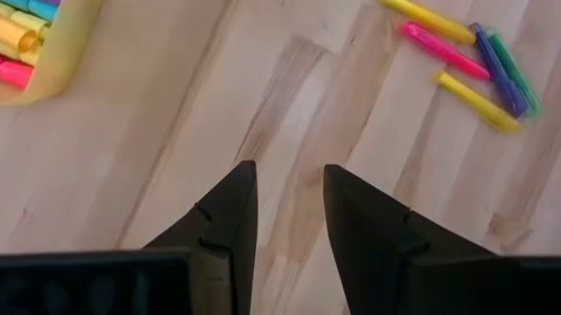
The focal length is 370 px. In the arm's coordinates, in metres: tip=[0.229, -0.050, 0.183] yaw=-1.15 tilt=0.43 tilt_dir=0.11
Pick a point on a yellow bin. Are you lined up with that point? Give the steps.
Yellow bin: at (68, 34)
Where the gripper would land: (243, 153)
Offset right in the picture ≈ -0.119 m
Offset up in the picture ≈ 0.081 m
Picture right, in the arm's axes = (cos(yaw), sin(yaw)) = (cos(-1.15), sin(-1.15)) = (0.408, -0.913)
Picture up, in the arm's axes = (-sin(yaw), cos(yaw)) = (0.913, 0.408)
Move = offset right · picture right + offset up · picture up = -0.119 · (0.408, -0.913) + 0.081 · (0.913, 0.408) = (0.025, 0.142) m
New position = tip + move = (0.229, -0.050) + (0.025, 0.142) = (0.254, 0.092) m
Distance to move = √(0.025² + 0.142²) = 0.144 m
Lined up (within 0.02 m)? 0.144 ≥ 0.02, so no
